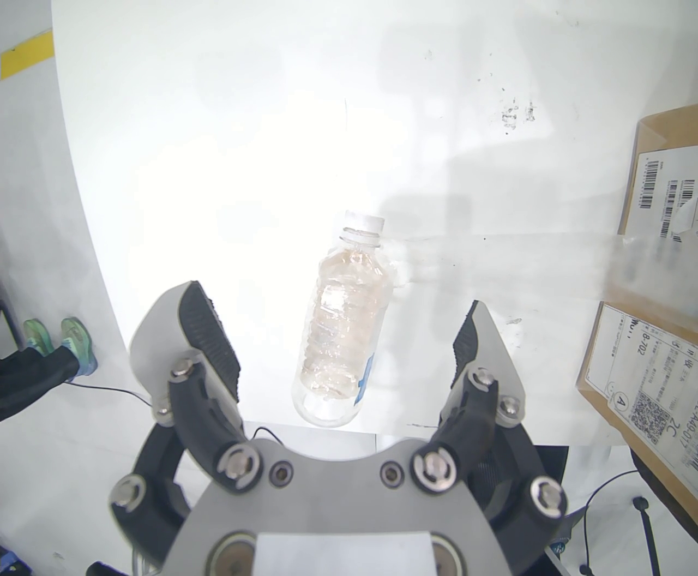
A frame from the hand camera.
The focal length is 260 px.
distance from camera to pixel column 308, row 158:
215 millimeters
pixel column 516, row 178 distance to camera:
197 millimeters
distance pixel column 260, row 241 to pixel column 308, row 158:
85 millimeters
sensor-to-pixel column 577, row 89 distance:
170 millimeters
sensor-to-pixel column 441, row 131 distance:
195 millimeters
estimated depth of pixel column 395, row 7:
172 millimeters
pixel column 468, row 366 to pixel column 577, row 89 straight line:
228 millimeters
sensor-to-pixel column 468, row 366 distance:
95 millimeters
